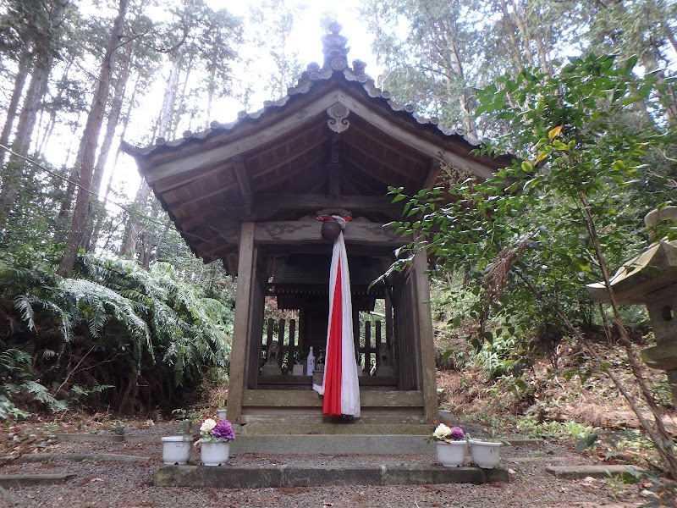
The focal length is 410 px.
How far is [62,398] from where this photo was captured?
244 inches

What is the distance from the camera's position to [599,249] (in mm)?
2070

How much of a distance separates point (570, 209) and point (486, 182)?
0.46 m

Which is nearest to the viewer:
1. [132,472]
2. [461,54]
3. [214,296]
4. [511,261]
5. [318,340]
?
[511,261]

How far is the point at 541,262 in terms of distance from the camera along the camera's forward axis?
246cm

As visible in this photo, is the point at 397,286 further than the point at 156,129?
No

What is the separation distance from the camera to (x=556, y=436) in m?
5.53

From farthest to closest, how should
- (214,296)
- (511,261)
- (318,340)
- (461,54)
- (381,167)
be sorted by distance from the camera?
(461,54), (214,296), (318,340), (381,167), (511,261)

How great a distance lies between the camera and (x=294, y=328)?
8.71 metres

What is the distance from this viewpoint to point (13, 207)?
8.16 m

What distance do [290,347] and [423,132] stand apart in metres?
4.06

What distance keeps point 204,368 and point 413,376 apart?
19.2 ft

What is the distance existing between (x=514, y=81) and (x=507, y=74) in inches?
1.8

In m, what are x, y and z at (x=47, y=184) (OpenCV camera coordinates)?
(-6.67, -1.58, 9.50)

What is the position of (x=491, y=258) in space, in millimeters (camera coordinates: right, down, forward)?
(878, 27, 2379)

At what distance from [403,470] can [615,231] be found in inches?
91.5

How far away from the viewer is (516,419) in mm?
7316

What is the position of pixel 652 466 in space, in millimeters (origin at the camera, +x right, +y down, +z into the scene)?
(1531, 1033, 2016)

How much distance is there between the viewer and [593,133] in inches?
86.0

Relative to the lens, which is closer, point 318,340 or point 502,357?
point 318,340

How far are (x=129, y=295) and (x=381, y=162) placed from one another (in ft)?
18.7

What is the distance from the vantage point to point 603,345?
7.66 metres

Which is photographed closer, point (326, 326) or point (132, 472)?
point (132, 472)
